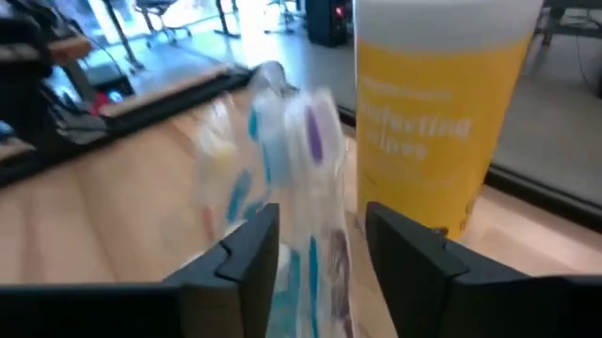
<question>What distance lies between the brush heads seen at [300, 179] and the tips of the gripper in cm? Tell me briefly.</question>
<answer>About 4.0 cm.</answer>
